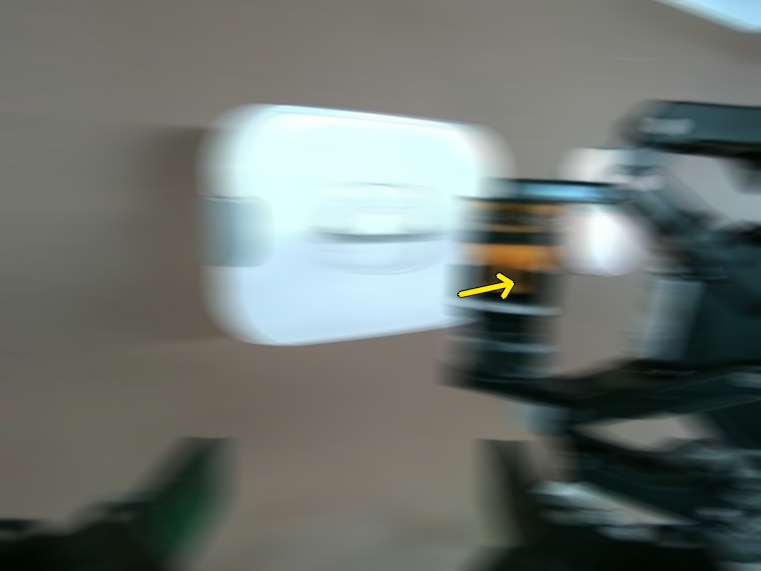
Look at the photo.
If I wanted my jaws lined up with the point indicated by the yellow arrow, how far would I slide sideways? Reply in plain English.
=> Close to 64 mm right.
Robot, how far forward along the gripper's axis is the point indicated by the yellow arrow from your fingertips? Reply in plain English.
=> The point indicated by the yellow arrow: 35 mm.
